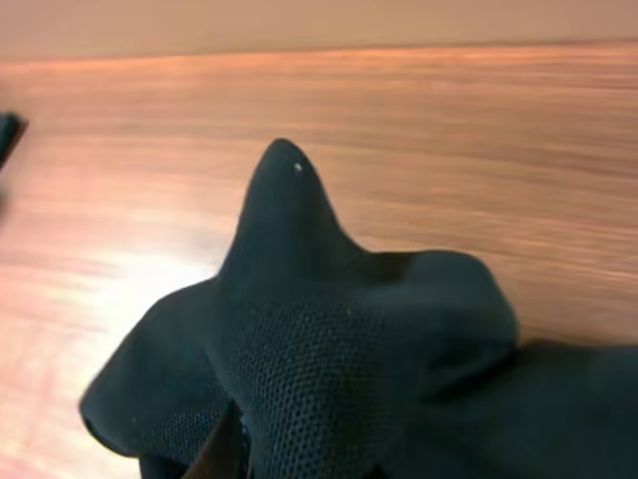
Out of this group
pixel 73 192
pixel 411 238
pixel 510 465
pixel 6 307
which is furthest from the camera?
pixel 73 192

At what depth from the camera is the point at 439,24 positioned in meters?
0.337

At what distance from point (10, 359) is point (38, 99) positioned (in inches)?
11.32

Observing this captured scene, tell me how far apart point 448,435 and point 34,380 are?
300 mm

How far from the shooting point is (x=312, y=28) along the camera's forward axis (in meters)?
0.368

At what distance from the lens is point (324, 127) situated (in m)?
0.354

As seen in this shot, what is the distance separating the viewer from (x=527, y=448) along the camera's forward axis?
0.227 m

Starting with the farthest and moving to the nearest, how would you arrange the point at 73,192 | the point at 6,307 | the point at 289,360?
1. the point at 73,192
2. the point at 6,307
3. the point at 289,360

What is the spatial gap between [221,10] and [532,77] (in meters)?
0.248

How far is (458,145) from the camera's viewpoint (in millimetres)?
317

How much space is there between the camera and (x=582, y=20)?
0.306 m

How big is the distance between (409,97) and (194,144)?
7.14 inches

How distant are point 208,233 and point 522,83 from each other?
25.1 cm

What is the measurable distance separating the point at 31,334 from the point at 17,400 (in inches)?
1.98

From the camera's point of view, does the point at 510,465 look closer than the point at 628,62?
Yes

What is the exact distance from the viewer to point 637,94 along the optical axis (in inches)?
11.75

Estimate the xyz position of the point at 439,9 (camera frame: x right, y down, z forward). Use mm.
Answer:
(85, -163, 324)

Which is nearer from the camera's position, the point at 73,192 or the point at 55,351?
the point at 55,351

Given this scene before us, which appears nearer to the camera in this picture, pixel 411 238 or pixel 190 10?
pixel 411 238

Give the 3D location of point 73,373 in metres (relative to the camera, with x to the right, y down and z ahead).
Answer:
(-0.183, 0.100, 0.326)

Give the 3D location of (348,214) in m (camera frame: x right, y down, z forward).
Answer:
(0.020, -0.018, 0.319)

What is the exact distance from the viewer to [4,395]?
33.3 centimetres

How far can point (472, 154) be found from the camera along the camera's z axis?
1.022ft
